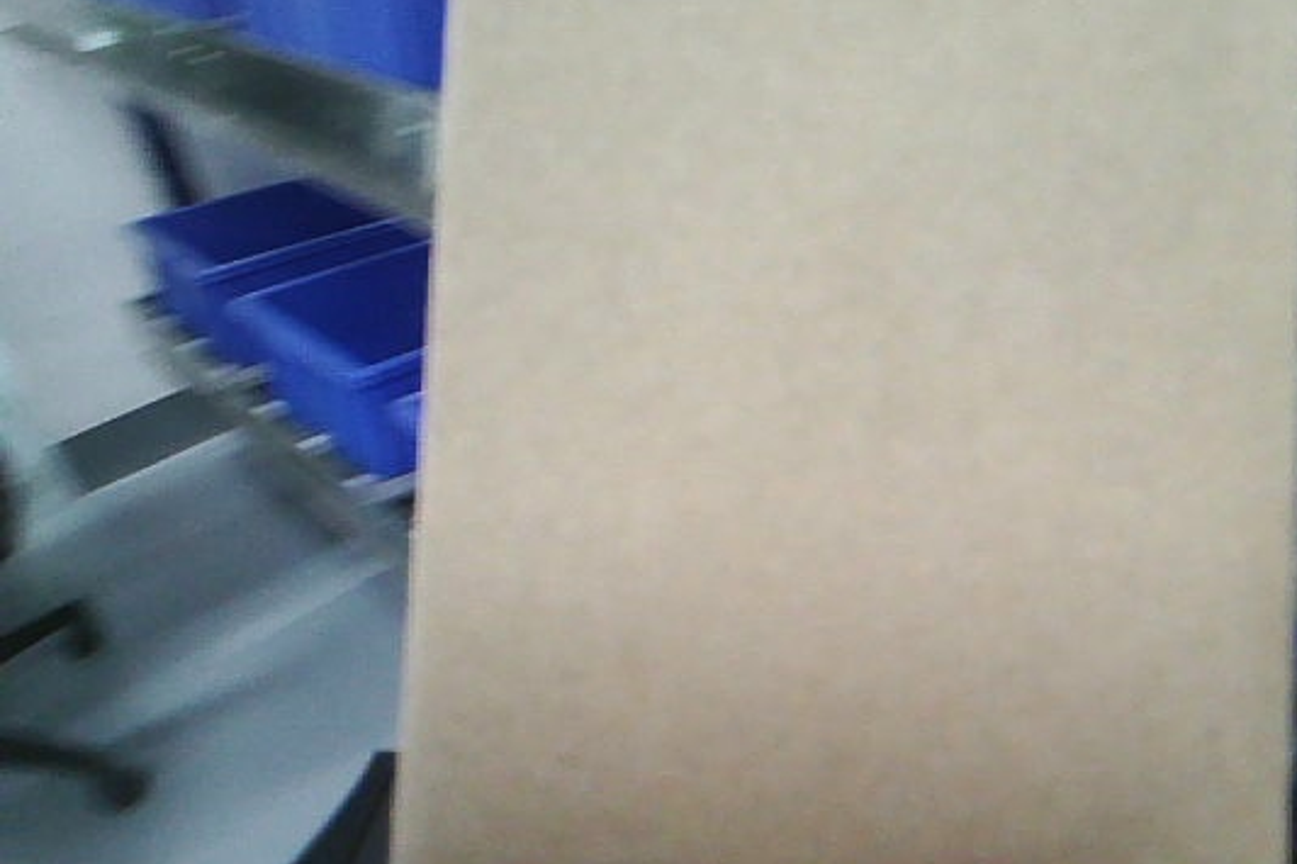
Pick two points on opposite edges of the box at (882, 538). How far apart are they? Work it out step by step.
Real span: about 5.9 cm
Endpoints: (417, 527), (1292, 549)
Span in pixels = sqrt((1292 - 417)^2 + (549 - 527)^2) = 875 px
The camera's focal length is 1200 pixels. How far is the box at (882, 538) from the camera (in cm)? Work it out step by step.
Depth = focal length * real span / span in pixels = 1200 * 5.9 / 875 = 8.1 cm
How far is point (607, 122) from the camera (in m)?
0.082
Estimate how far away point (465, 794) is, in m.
0.080
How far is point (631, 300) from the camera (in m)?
0.081
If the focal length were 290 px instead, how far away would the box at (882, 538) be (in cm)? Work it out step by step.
Depth = focal length * real span / span in pixels = 290 * 5.9 / 875 = 2.0 cm
